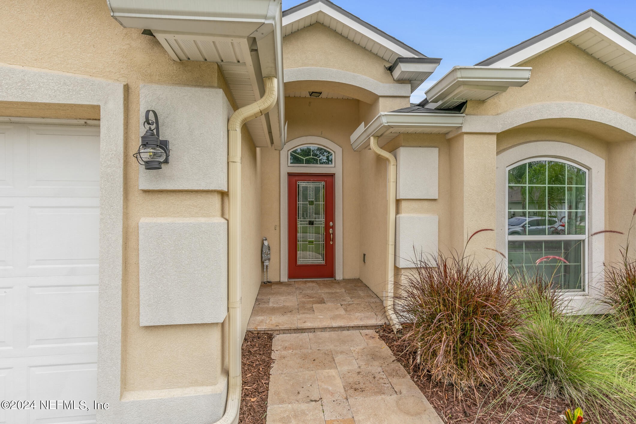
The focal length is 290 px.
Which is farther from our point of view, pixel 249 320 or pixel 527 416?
pixel 249 320

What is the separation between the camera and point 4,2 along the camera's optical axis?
76.9 inches

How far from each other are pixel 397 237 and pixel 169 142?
320cm

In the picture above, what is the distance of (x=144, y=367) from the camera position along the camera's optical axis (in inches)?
83.0

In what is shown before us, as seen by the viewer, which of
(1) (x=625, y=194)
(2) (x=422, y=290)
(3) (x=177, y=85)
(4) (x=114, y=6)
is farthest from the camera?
(1) (x=625, y=194)

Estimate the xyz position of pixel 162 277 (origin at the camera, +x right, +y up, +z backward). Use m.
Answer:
(-1.13, -0.48, -2.09)

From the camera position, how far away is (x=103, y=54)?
2070mm

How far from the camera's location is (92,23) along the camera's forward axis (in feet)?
6.72

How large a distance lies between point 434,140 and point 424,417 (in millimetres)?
3416

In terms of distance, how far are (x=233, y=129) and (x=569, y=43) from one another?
4.90 meters

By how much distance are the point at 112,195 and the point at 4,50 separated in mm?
1197

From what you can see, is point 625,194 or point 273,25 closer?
point 273,25

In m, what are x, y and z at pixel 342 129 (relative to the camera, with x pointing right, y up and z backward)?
(0.56, 1.87, -6.48)

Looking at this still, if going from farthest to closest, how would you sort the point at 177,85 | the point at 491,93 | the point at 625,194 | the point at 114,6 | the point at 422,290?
the point at 625,194, the point at 491,93, the point at 422,290, the point at 177,85, the point at 114,6

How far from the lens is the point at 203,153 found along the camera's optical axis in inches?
83.7

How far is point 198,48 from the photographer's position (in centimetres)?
192

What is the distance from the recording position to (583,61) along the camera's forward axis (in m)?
4.12

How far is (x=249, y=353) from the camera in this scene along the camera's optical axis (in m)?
3.26

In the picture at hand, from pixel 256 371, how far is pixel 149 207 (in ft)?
6.53

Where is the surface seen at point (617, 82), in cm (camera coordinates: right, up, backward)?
(436, 189, -418)

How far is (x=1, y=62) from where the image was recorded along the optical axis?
6.39 ft

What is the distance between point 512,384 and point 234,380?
242cm

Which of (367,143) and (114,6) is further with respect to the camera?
(367,143)
